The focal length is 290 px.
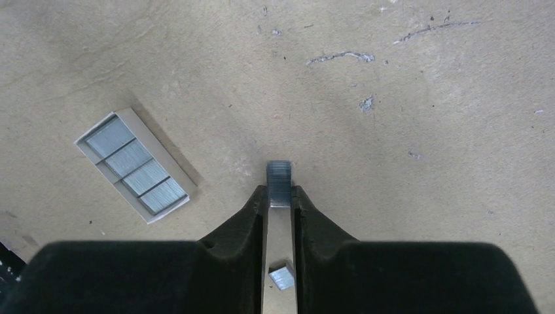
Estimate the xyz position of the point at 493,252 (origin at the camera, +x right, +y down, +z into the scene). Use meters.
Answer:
(0.025, 0.011, 0.034)

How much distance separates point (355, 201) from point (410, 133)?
4.5cm

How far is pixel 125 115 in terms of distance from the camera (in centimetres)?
13.7

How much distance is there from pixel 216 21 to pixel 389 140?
0.327 feet

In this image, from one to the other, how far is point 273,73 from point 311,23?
2.7cm

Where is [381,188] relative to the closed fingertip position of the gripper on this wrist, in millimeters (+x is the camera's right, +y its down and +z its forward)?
(54, -1, 1)

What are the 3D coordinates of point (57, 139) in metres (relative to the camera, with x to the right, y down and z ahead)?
(-0.122, -0.012, 0.152)

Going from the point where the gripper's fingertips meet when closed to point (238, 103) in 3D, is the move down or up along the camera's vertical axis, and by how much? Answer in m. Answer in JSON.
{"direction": "up", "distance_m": 0.044}

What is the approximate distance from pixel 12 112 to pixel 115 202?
6.9 cm

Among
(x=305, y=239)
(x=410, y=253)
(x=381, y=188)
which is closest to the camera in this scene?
(x=410, y=253)

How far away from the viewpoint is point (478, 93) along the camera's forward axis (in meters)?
0.132

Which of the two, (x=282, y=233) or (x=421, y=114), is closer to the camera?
(x=421, y=114)

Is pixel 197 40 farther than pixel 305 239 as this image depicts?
Yes

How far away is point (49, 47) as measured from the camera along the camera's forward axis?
13.6cm

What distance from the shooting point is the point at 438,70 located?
0.423 feet

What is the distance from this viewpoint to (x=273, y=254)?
0.169 m

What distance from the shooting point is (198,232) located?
16.7cm

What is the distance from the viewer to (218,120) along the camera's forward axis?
143 mm

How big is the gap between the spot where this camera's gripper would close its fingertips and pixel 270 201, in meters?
0.009

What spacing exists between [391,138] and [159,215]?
13.2cm

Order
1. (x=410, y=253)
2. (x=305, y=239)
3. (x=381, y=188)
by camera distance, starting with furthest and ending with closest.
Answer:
(x=381, y=188) > (x=305, y=239) > (x=410, y=253)

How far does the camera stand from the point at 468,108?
0.134 metres

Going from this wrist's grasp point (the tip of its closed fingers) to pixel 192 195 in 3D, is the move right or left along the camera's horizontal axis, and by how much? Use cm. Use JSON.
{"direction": "left", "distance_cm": 4.9}

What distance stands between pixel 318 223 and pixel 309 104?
0.215 feet

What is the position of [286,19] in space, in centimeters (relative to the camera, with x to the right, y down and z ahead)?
(0.2, -6.3, 12.6)

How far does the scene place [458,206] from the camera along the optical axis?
15.2 cm
